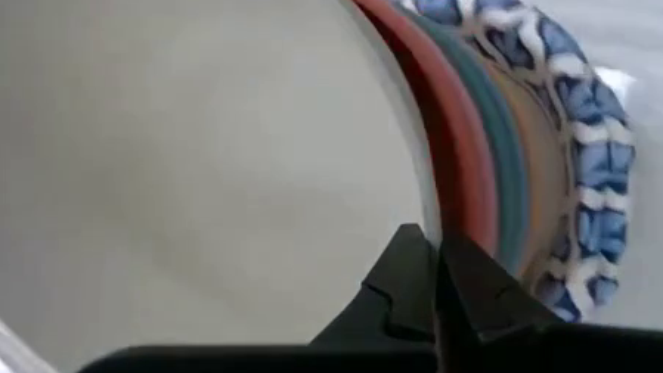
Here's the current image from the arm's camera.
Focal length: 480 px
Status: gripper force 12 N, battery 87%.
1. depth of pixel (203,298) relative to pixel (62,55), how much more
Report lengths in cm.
Approx. 2.3 cm
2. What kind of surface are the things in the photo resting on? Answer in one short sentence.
They seem to be on a plain white or light grey surface.
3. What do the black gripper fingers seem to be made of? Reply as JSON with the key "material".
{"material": "plastic or rubber"}
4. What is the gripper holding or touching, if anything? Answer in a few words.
The rim of a pale, bowl-like dish
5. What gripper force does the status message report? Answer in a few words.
12 N
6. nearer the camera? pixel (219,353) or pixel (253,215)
Pixel (219,353)
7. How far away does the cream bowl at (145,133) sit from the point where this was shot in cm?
Approx. 16.9 cm
